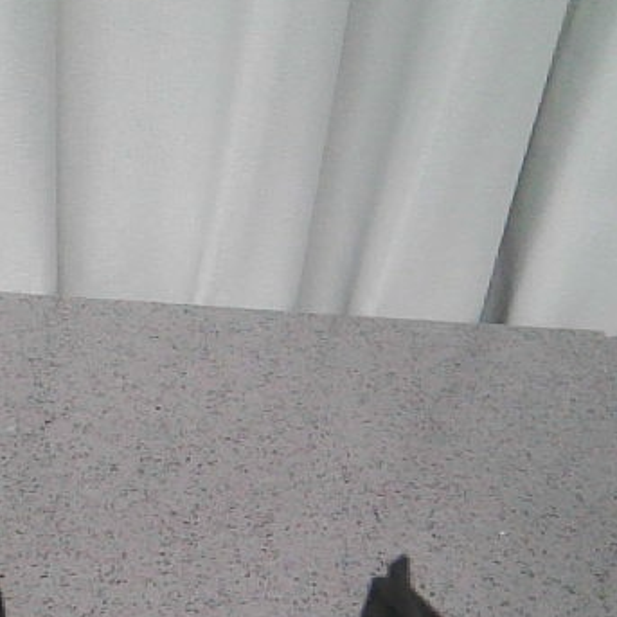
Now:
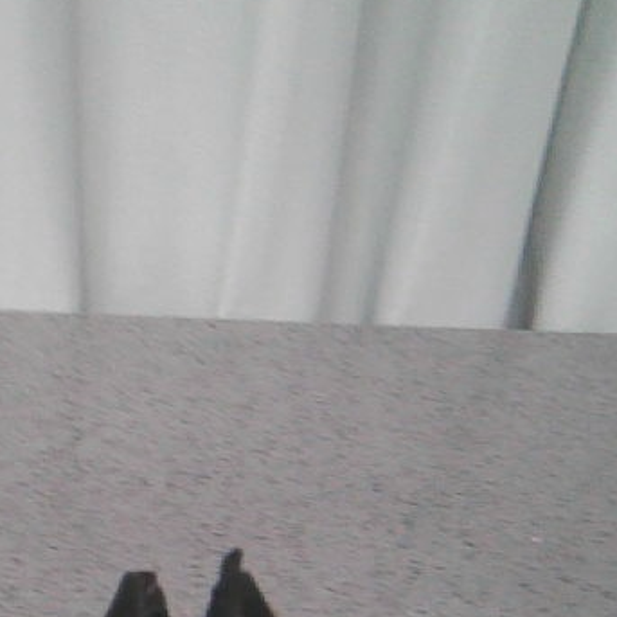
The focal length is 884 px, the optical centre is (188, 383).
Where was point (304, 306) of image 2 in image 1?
[281, 295]
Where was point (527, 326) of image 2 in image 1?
[501, 321]
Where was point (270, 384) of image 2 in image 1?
[244, 372]
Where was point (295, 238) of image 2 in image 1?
[273, 226]
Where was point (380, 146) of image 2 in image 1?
[360, 136]
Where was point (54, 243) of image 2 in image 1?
[29, 224]
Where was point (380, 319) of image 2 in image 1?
[356, 310]
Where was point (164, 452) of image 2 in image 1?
[134, 438]
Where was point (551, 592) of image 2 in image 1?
[515, 586]
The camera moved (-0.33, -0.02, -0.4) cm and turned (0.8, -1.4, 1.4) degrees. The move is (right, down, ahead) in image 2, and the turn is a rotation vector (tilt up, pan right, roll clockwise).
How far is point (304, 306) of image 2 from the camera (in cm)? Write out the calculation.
Same point in image 1: (281, 295)
Lens distortion: small
With the camera's turn undone = (281, 295) rotated by (-0.8, 1.4, -1.4) degrees = (301, 305)
Shift in x = 301 - 304 = -3 px, too small to triangulate
Depth ~ 59.2 cm
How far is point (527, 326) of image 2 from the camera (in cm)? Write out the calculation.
Same point in image 1: (501, 321)
Lens distortion: small
With the camera's turn undone = (501, 321) rotated by (-0.8, 1.4, -1.4) degrees = (524, 325)
Shift in x = 524 - 527 = -3 px, too small to triangulate
Depth ~ 63.2 cm
